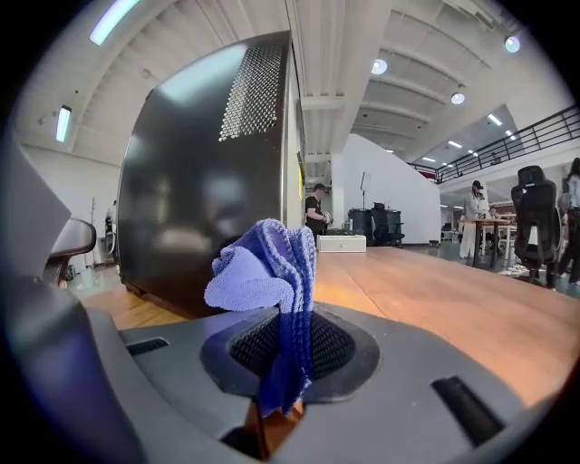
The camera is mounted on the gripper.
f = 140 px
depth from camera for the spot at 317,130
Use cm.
Approx. 250.1 cm.

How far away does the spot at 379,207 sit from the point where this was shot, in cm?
Approx. 292.9 cm.

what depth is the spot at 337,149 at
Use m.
Approx. 2.933 m.

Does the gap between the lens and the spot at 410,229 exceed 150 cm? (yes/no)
Yes.

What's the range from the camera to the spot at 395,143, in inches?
Approx. 158.7 in.

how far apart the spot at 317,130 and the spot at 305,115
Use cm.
Approx. 53.8 cm.

